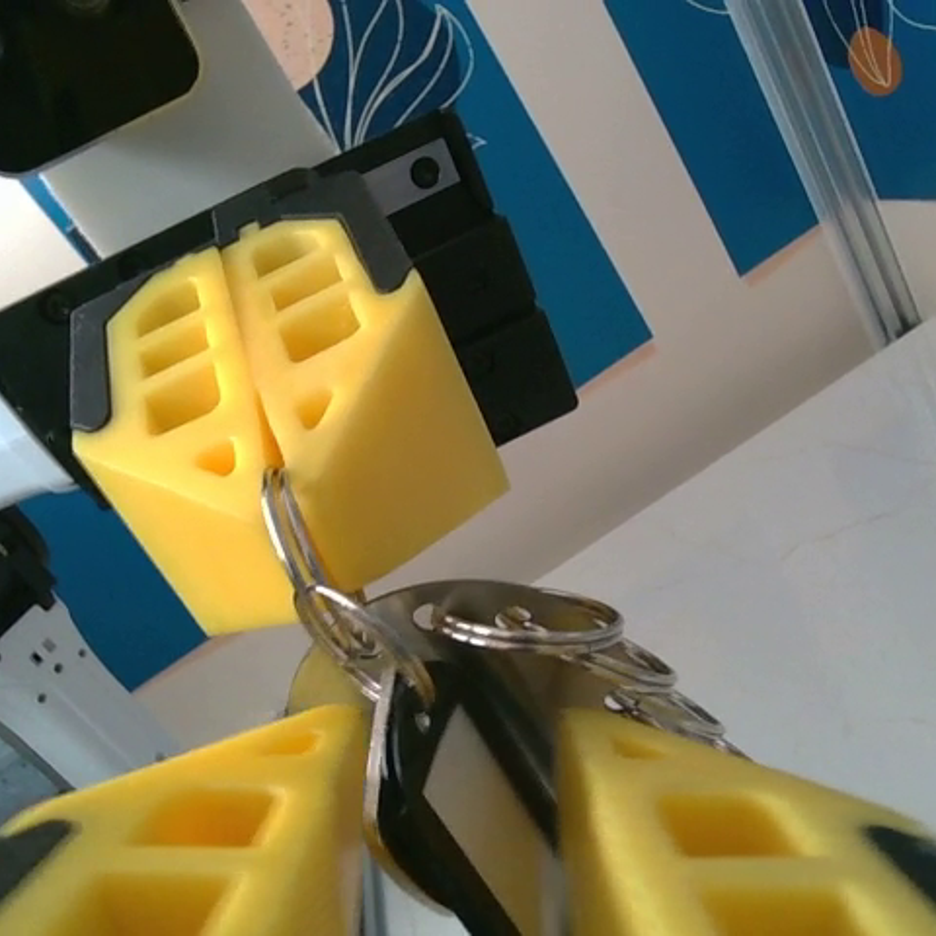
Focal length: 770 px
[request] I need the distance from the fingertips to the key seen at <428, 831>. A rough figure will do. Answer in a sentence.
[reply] The straight-line distance between the gripper tips and the key seen at <428, 831> is 15mm.
